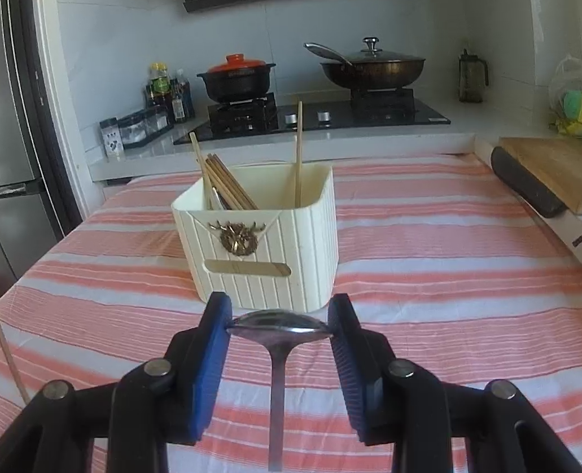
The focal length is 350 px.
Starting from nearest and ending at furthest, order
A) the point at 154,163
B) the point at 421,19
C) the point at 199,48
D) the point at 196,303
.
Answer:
the point at 196,303, the point at 154,163, the point at 421,19, the point at 199,48

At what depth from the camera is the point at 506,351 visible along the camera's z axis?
0.899 feet

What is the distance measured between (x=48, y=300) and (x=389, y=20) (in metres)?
1.327

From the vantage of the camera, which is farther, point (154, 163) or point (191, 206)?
point (154, 163)

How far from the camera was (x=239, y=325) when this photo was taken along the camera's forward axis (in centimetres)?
10.7

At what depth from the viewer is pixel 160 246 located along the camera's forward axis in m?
0.521

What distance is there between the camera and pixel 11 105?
2.395ft

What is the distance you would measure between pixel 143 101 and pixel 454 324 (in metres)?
1.243

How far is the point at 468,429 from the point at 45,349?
44.3 cm

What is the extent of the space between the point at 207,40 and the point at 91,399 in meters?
1.398

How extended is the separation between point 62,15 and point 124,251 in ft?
2.439

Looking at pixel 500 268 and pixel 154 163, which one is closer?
pixel 500 268

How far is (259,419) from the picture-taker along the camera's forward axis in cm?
26.0

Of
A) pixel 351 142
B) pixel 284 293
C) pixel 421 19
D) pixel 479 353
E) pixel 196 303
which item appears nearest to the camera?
pixel 479 353

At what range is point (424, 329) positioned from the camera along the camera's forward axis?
1.062 ft

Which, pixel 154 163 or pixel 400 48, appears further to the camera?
pixel 400 48

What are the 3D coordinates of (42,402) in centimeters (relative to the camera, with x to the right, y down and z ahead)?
(-6.0, 4.2, 6.2)

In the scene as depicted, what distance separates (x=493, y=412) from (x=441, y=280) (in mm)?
339

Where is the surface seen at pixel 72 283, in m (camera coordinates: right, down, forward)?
(-0.332, 0.078, 0.452)

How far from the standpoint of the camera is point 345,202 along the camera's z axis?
593 millimetres

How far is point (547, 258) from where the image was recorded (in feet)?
1.228

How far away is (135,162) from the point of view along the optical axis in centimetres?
84.5

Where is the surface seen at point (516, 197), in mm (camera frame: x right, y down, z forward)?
(408, -61, 527)
